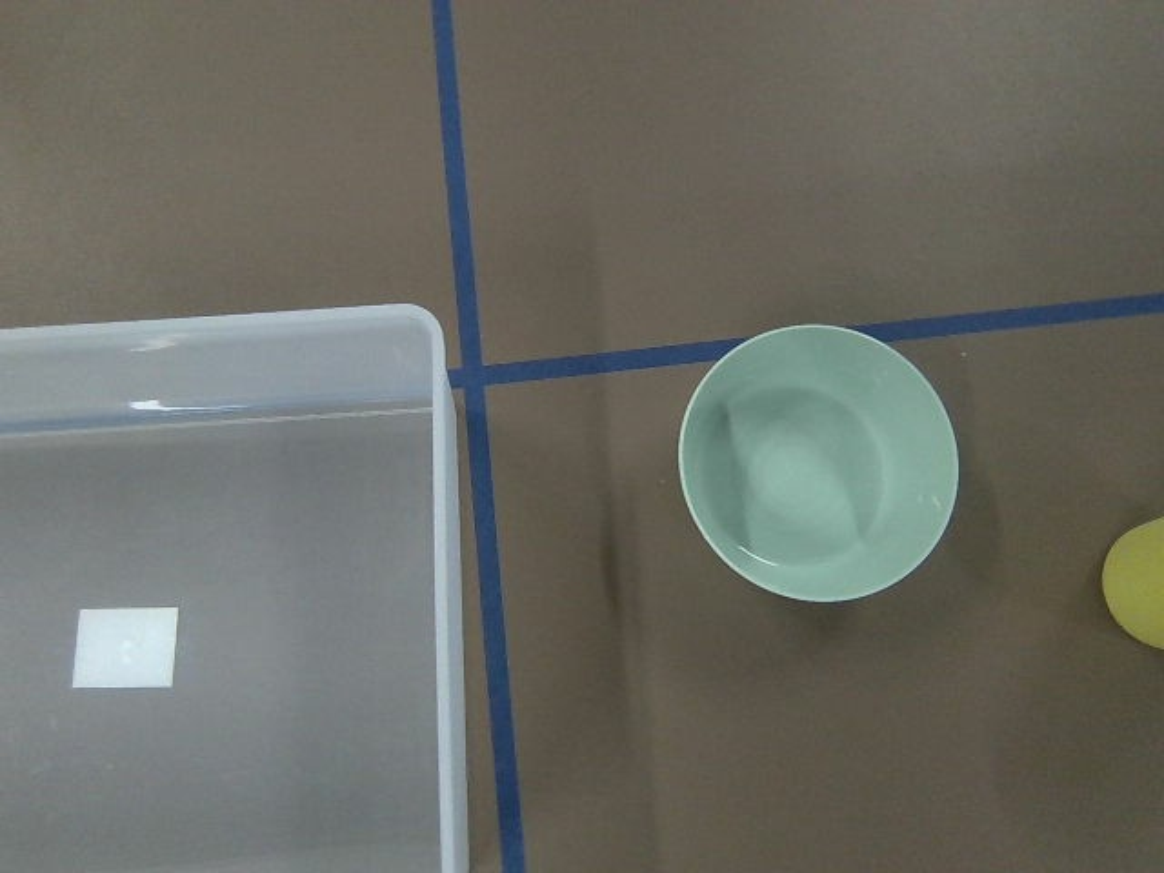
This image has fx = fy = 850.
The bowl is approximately 11.9 centimeters in width.
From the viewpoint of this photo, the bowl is 39.6 centimeters away.
